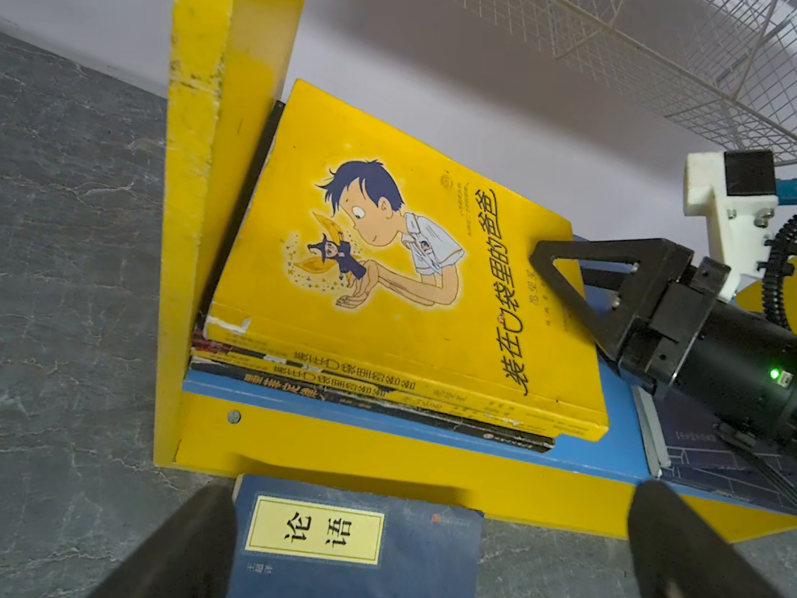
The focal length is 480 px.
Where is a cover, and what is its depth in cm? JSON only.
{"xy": [355, 569], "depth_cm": 33.6}
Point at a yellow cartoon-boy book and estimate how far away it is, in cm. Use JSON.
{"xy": [379, 282], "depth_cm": 24.2}
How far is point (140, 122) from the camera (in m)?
0.489
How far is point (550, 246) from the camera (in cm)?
29.6
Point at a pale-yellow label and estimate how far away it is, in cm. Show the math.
Location: (294, 527)
Edge pixels: (251, 522), (381, 541)
Apparent size = √((381 − 251)² + (541 − 522)²) = 131 px
Actual size ≈ 9.3 cm
Distance = focal length × actual size ÷ apparent size = 480 × 9.3 ÷ 131 = 34.1 cm
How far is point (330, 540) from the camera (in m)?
0.337
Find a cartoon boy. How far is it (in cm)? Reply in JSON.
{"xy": [360, 188], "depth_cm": 26.6}
